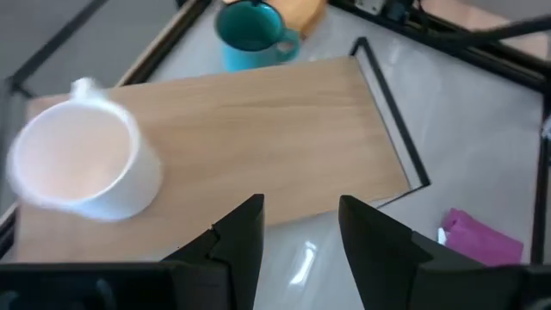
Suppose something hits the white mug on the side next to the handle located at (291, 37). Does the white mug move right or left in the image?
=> left
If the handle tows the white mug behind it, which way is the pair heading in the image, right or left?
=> right
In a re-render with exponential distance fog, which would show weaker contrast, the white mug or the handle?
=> the handle
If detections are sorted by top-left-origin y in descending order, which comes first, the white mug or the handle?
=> the white mug
